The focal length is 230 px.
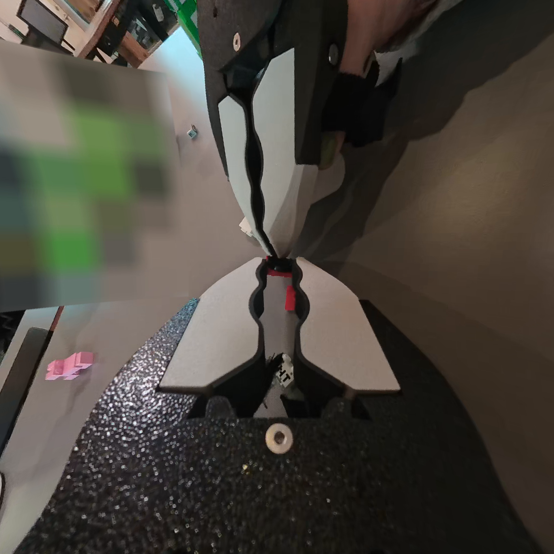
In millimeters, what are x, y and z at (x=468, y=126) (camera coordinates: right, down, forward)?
(106, -84, 129)

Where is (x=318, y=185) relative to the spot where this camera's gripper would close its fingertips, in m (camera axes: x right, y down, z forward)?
(0.027, -0.052, 0.010)

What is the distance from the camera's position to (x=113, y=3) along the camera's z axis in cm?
160.9

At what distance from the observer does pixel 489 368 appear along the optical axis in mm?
93

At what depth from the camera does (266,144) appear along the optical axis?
0.364 feet

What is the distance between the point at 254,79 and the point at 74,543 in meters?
0.174

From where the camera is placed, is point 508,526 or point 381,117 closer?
point 508,526

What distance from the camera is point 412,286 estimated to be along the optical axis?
0.117m

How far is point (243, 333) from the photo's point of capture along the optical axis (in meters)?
0.079

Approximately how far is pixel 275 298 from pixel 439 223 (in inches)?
4.00

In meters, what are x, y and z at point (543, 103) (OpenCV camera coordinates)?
(0.131, -0.085, 0.114)

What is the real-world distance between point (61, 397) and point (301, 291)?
1.066ft

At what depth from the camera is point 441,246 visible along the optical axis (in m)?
0.116

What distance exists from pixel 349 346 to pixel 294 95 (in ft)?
0.321

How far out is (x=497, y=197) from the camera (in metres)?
0.111

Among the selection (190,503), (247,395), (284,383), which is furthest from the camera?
(284,383)

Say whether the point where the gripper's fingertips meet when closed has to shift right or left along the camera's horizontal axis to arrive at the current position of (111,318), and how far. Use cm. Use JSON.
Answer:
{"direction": "left", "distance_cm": 18.6}

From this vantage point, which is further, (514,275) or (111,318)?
(111,318)

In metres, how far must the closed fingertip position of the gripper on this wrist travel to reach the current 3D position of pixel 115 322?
0.215

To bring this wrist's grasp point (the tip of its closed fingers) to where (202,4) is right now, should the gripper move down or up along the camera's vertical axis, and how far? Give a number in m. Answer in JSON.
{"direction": "up", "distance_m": 0.127}

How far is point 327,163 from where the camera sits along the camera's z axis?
12.1cm

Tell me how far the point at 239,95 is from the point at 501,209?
14.2 cm

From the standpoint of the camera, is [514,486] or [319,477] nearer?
[319,477]

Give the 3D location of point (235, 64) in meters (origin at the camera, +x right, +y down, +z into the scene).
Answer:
(-0.020, -0.105, 0.114)

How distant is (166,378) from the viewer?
2.57 inches

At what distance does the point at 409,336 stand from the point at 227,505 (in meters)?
0.101

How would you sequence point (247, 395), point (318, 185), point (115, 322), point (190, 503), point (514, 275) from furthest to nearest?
1. point (115, 322)
2. point (318, 185)
3. point (514, 275)
4. point (247, 395)
5. point (190, 503)
